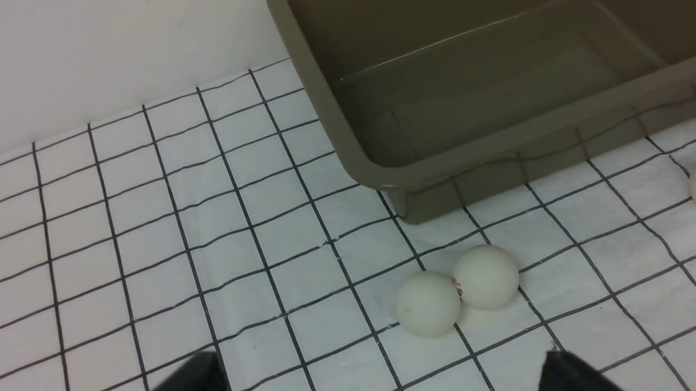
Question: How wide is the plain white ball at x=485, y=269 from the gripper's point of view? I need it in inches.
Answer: roughly 1.5 inches

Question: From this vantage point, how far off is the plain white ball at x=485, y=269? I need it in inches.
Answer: roughly 14.5 inches

